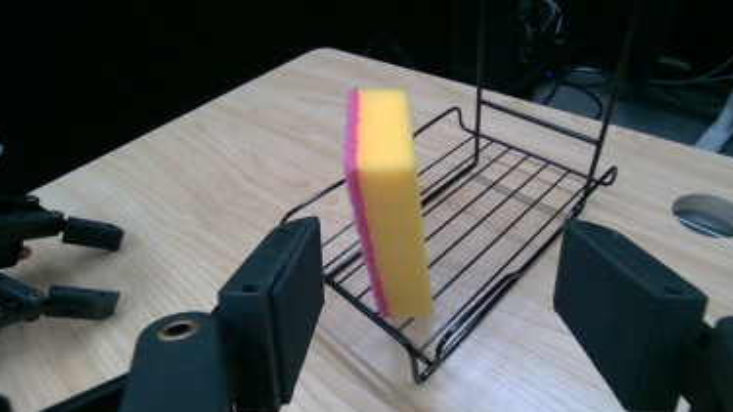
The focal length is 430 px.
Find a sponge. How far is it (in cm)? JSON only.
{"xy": [380, 159], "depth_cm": 17.0}
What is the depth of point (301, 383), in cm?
26.1
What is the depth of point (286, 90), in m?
0.553
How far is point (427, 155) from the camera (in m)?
0.417
